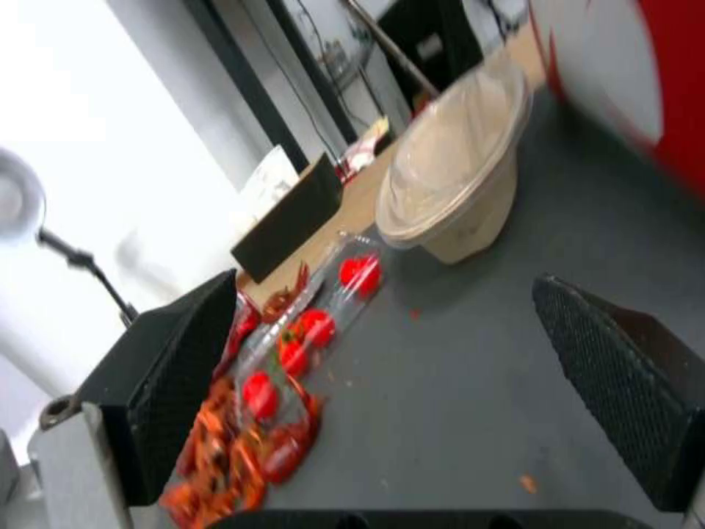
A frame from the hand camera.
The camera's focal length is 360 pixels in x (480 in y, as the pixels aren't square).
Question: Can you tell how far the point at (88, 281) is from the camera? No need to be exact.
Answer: 935 millimetres

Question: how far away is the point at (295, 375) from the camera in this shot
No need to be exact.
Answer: 366 millimetres

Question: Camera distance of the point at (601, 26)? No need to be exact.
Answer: 192 millimetres

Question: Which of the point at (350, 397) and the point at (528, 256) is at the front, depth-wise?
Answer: The point at (528, 256)

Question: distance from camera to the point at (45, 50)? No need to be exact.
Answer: 702 millimetres

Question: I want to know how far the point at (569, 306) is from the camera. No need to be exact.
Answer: 104 millimetres

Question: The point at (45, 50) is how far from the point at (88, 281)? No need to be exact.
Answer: 432 millimetres

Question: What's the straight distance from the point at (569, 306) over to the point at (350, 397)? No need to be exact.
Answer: 225 millimetres

